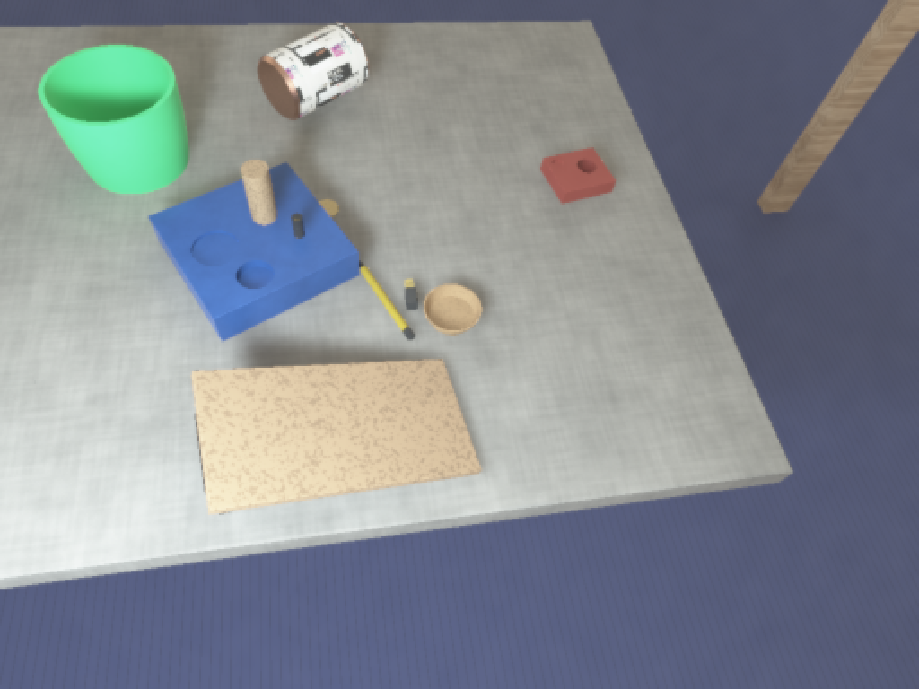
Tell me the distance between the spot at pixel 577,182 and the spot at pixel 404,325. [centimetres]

27.1 centimeters

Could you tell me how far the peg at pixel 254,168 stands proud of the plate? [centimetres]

6.1 centimeters

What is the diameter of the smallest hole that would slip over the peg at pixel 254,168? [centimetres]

2.5 centimeters

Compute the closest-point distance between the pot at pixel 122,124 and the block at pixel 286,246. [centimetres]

6.2 centimeters

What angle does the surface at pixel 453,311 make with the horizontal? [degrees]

0°

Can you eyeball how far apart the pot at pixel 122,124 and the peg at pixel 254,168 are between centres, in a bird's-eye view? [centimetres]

18.8 centimeters

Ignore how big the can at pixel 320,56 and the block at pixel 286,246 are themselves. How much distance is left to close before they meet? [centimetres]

9.0 centimeters

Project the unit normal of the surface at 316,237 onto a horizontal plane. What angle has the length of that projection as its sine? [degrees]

0°

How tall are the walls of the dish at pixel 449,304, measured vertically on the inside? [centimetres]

1.2 centimeters

